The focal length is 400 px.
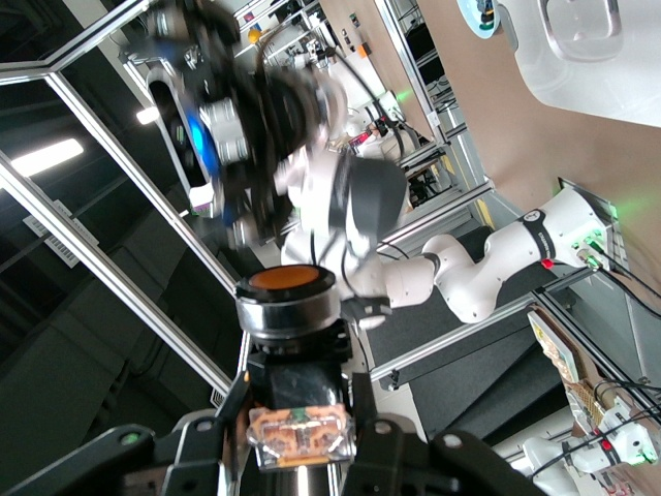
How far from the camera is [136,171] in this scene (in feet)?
4.719

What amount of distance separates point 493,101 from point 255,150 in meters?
1.114

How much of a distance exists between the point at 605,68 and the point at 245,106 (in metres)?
0.396

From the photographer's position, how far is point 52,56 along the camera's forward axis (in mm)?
1256

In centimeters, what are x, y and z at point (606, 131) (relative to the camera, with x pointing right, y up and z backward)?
(50.8, 21.9, -73.5)

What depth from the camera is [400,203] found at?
0.360 metres

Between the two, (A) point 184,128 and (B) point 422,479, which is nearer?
(B) point 422,479

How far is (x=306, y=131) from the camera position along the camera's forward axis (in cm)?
29.4

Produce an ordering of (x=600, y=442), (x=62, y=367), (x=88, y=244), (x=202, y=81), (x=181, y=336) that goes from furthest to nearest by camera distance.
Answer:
1. (x=62, y=367)
2. (x=600, y=442)
3. (x=181, y=336)
4. (x=88, y=244)
5. (x=202, y=81)

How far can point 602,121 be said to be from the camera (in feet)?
2.399

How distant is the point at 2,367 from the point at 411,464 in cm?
302.5

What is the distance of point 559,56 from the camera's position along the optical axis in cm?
48.6

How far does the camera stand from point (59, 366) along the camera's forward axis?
2506mm

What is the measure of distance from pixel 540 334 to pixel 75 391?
276.9cm

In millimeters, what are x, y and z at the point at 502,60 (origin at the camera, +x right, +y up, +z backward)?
(421, 470, -984)

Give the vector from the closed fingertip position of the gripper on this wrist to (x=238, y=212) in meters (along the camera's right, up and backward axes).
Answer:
(-0.057, 0.086, -0.120)

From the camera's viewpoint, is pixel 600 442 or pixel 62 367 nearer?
pixel 600 442

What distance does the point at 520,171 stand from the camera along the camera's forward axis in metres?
1.267

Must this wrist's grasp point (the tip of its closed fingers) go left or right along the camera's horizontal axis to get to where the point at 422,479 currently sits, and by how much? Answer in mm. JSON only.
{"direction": "right", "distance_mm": 34}

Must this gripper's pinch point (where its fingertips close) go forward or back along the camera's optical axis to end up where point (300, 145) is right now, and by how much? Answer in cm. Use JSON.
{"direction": "forward", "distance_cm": 13.4}

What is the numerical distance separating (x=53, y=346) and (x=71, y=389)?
0.969 ft

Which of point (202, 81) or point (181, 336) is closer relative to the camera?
point (202, 81)

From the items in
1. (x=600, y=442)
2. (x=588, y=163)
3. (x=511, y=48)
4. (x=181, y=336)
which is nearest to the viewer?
(x=511, y=48)

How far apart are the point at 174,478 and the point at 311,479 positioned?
19.8 centimetres

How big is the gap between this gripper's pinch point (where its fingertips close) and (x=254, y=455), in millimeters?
92

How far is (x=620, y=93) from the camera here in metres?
0.422

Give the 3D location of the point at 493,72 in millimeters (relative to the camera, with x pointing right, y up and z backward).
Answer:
(435, 481, -1078)
